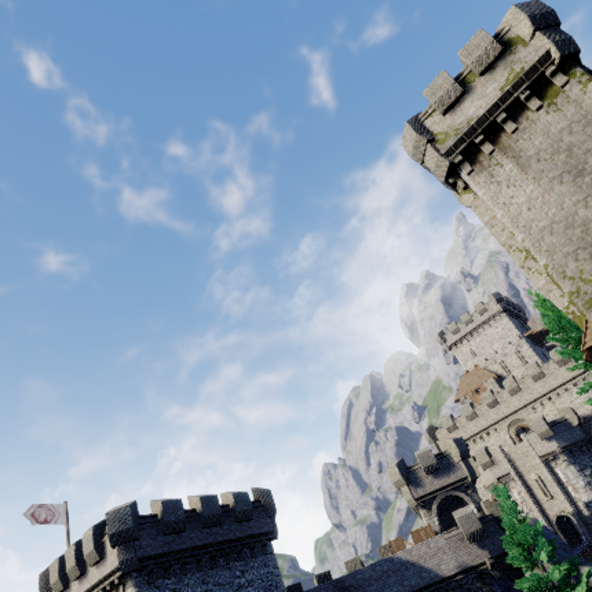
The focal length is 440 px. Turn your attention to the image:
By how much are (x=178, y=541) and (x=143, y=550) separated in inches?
82.0

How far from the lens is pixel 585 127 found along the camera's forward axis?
18681mm

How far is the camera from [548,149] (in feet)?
64.0

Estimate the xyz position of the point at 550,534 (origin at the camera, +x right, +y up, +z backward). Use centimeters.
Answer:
(1952, -1850, -3193)

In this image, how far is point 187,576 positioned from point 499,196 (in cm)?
2518

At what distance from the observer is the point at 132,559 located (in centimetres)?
2120

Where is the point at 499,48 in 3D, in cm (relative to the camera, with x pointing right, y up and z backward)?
(922, 1101, -2137)

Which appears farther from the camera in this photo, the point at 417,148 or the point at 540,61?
the point at 417,148

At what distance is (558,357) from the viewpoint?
47.9 metres

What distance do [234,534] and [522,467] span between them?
33496 millimetres

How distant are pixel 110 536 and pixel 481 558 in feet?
79.2

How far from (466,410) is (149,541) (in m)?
42.3

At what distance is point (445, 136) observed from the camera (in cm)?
2259

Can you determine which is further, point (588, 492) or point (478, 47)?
point (588, 492)

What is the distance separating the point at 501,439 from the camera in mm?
50302

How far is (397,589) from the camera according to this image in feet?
94.4

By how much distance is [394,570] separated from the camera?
2945cm

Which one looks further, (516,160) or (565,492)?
(565,492)

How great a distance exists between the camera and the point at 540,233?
18807 millimetres

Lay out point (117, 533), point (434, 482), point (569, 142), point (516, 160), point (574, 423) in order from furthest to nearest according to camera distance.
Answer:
point (574, 423), point (434, 482), point (117, 533), point (516, 160), point (569, 142)

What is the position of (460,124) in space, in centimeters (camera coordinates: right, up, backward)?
(789, 802, -2216)

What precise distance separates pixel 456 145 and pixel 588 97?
533 centimetres

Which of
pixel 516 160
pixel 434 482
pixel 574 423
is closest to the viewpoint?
pixel 516 160
